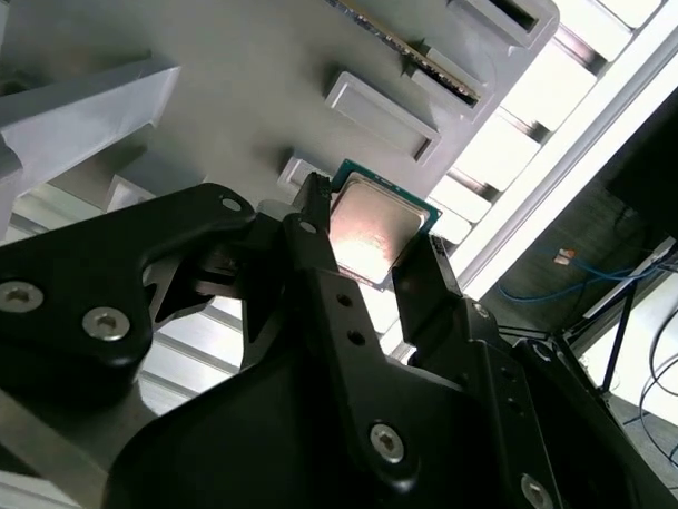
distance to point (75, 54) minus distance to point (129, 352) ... 14.6 centimetres
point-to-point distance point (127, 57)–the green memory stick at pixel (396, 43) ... 12.8 centimetres
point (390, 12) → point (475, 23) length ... 3.9 centimetres
